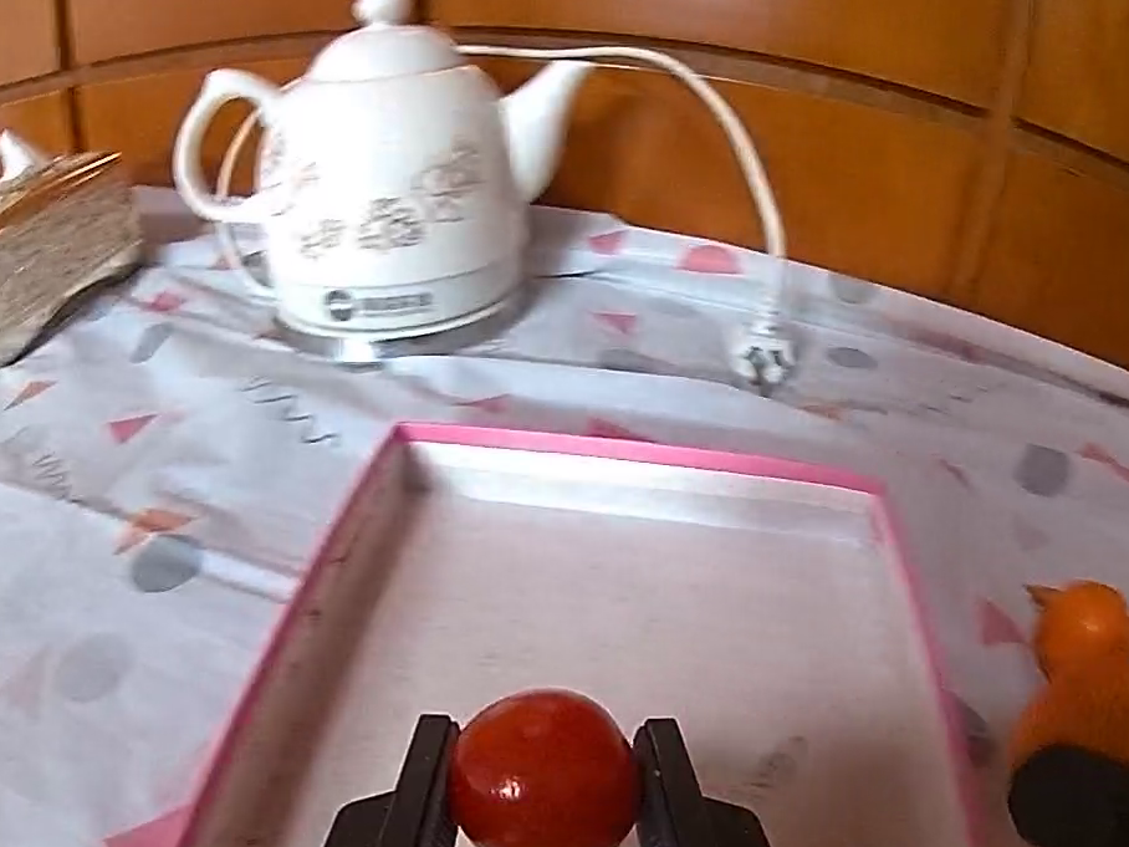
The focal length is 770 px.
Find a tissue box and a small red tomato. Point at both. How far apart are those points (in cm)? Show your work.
Tissue box: pixel (14, 260), depth ≈ 37.9 cm
Small red tomato: pixel (543, 777), depth ≈ 10.0 cm
Offset across the image ≈ 39.7 cm
Depth offset = 37.9 - 10.0 = 27.9 cm
Distance = sqrt(offset across the image^2 + depth offset^2) = sqrt(39.7^2 + 27.9^2) = 48.5 cm
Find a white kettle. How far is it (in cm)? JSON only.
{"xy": [407, 192], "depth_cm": 33.3}
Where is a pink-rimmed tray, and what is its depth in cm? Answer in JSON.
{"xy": [632, 457], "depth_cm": 27.9}
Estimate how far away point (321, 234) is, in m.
0.344
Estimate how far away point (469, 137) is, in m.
0.337
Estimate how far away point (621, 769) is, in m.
0.106
